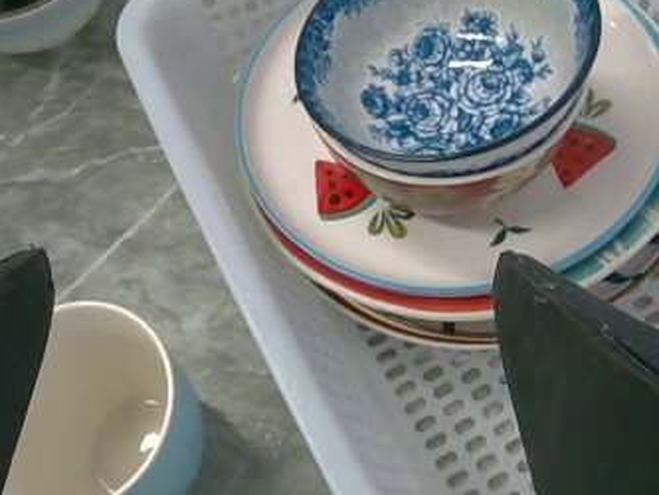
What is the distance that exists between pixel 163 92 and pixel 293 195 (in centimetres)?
7.8

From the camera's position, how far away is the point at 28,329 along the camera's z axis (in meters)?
0.137

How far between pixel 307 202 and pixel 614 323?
0.267m

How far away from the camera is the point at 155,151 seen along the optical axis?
0.468 metres

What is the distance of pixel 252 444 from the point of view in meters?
0.391

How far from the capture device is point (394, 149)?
0.327 m

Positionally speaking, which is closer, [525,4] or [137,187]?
[525,4]

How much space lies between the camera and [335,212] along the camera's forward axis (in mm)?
364

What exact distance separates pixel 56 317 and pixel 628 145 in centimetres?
25.8

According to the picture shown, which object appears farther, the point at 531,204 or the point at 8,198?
the point at 8,198

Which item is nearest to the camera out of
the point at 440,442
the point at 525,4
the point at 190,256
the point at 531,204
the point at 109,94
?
the point at 525,4

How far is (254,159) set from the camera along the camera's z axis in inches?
14.85

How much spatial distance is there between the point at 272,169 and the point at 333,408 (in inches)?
5.18

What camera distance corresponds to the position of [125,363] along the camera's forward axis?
35.3 cm

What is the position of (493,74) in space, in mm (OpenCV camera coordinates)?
(72, -76, 338)

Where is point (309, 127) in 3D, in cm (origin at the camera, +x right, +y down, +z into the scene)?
(-1.0, -6.1, 38.9)

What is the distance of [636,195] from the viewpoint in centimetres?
33.5

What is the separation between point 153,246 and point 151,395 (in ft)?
0.306

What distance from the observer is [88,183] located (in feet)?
1.517

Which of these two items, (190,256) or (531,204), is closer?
(531,204)

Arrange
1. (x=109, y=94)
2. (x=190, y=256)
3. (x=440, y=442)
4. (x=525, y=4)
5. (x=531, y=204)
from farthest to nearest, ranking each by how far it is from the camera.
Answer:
(x=109, y=94), (x=190, y=256), (x=440, y=442), (x=531, y=204), (x=525, y=4)

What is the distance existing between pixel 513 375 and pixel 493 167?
0.160m

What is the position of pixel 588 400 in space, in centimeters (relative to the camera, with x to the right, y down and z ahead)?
(3.3, 2.0, 10.4)
